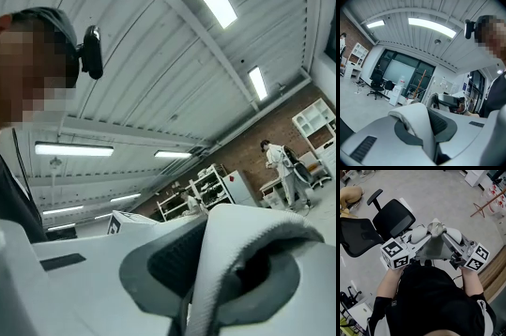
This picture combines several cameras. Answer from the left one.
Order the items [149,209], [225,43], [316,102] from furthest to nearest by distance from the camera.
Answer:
[149,209] → [316,102] → [225,43]

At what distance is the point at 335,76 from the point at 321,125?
1.368 m

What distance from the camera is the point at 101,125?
231.8 centimetres

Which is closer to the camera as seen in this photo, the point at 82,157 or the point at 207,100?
the point at 207,100

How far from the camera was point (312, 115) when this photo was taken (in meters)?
2.294

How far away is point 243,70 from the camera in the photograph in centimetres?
207.6

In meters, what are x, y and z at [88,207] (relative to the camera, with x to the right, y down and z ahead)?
(-2.950, 1.445, 5.271)

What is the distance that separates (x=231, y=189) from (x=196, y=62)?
340.6 centimetres

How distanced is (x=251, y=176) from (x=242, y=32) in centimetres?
389.1

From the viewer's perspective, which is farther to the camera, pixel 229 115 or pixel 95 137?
pixel 229 115

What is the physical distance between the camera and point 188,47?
149.0 centimetres

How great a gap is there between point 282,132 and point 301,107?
1004mm

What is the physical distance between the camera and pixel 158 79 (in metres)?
1.909

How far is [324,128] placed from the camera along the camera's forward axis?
2.165 m

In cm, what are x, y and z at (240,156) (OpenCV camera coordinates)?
(233.8, -34.8, 417.6)

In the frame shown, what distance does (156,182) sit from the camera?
5717 millimetres

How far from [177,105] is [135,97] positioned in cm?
85.4

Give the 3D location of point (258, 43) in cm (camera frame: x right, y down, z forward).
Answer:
(138.0, -211.2, 149.4)

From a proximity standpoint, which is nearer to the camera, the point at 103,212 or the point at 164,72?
the point at 164,72

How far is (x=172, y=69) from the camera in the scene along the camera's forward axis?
5.865 feet

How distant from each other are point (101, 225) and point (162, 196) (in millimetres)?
2990

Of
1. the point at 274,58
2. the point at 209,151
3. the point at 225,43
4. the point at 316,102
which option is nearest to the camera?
the point at 225,43

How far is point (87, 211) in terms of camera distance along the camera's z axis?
5.611 metres
